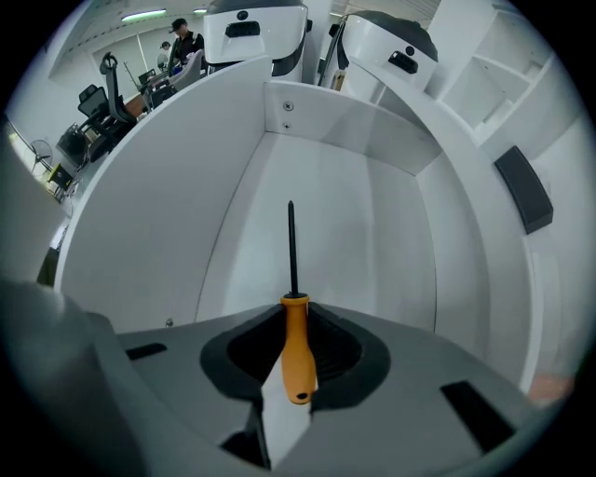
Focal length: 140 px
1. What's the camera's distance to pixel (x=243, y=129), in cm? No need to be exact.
13 cm.
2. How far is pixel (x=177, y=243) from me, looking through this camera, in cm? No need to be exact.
8 cm.
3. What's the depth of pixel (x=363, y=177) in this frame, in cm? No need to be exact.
19 cm.
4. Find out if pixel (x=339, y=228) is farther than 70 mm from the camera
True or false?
True.
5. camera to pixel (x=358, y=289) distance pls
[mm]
138 mm.
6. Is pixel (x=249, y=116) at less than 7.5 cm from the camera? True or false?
False.
